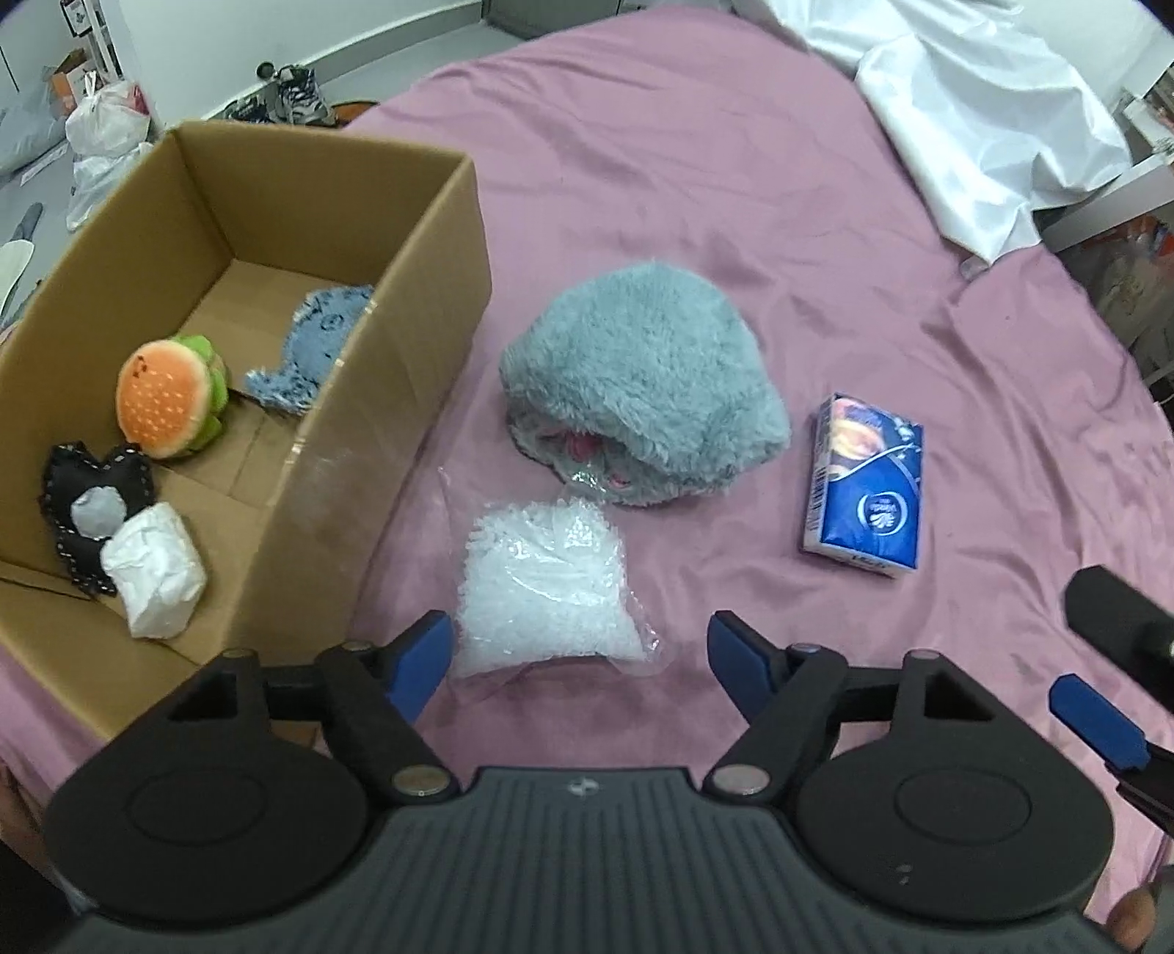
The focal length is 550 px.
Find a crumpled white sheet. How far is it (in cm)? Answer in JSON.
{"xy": [976, 125], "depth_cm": 37.6}
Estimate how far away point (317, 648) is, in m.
0.147
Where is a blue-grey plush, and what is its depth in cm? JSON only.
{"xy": [316, 342], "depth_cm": 19.3}
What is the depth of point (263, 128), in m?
0.144
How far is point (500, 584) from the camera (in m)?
0.179
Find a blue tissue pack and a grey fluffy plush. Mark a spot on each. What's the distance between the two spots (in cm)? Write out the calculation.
Blue tissue pack: pixel (866, 494), depth ≈ 20.2 cm
Grey fluffy plush: pixel (646, 386), depth ≈ 16.2 cm
Gap in the image plane ≈ 10.2 cm
Depth gap = 20.2 - 16.2 = 4.0 cm
Total distance = √(gap in the image plane² + depth gap²) = √(10.2² + 4.0²) = 11.0 cm
